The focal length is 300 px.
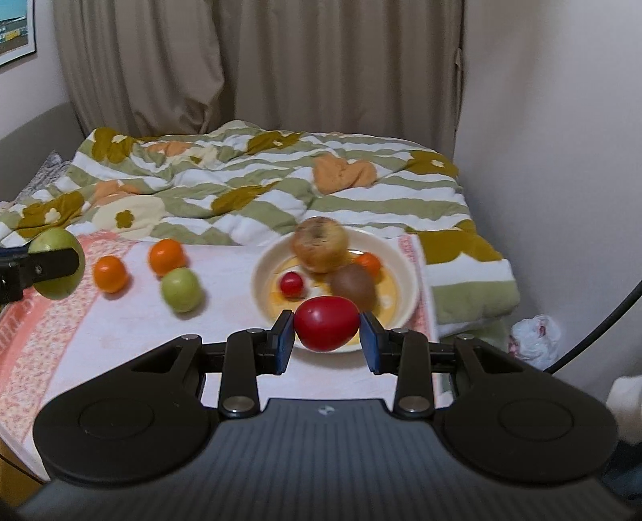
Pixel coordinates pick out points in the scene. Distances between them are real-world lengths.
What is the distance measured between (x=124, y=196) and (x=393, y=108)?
123.8 centimetres

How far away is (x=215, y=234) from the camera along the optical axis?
27.02 inches

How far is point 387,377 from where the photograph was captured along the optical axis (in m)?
0.283

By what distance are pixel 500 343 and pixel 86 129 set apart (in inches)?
84.54

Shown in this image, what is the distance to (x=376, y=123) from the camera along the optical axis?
1393mm

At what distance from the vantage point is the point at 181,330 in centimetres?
32.4

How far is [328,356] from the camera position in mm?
305

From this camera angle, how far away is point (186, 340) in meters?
0.089

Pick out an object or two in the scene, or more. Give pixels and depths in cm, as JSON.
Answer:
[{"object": "white bowl", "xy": [399, 274], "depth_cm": 37.3}, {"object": "russet apple", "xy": [319, 243], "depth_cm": 35.6}, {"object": "brown fruit", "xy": [353, 285], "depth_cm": 32.6}, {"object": "red tomato", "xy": [326, 329], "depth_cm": 13.0}]

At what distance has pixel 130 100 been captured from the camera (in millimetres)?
1183

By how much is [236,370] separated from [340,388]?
0.234m

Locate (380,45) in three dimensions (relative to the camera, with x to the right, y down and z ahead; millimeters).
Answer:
(250, -906, 1116)

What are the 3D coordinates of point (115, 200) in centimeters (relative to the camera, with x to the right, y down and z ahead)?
(-70.2, -15.3, 82.3)

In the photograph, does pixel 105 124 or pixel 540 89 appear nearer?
pixel 540 89

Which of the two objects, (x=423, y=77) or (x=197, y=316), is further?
(x=423, y=77)

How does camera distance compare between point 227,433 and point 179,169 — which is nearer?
point 227,433

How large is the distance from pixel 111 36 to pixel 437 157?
1.726 m

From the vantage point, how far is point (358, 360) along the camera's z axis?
0.987 feet
